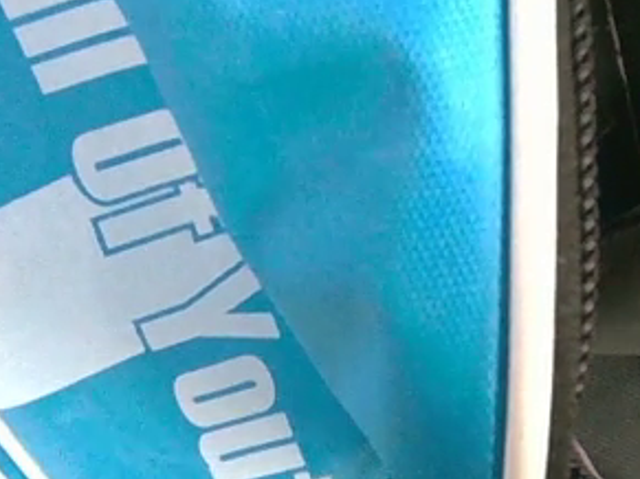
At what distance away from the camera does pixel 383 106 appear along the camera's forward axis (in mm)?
86

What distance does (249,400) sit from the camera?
6.44 inches

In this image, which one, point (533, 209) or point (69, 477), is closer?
point (533, 209)

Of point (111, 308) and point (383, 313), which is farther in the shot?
point (111, 308)

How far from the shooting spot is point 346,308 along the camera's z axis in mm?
94

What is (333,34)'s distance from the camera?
0.293 feet

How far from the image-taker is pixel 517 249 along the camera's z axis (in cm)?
7.8

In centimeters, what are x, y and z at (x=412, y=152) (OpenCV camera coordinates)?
(0.8, -0.8, 8.4)

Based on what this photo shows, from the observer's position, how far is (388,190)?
0.087 meters

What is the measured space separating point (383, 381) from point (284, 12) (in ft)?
0.118

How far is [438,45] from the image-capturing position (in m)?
0.081

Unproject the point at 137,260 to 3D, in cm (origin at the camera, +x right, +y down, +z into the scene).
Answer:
(-2.8, 0.4, 16.2)

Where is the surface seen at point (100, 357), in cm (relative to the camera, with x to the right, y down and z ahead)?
(-3.6, 2.0, 16.9)

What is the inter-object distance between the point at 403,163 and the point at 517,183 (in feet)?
0.040

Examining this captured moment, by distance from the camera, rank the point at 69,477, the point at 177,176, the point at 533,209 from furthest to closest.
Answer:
the point at 69,477 → the point at 177,176 → the point at 533,209

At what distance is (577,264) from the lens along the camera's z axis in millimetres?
78

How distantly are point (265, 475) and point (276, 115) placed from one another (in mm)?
87

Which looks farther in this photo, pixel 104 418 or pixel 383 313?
pixel 104 418

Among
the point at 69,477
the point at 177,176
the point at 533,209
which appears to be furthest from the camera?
the point at 69,477

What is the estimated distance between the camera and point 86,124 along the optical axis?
0.157 meters

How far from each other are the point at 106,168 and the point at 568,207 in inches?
3.83
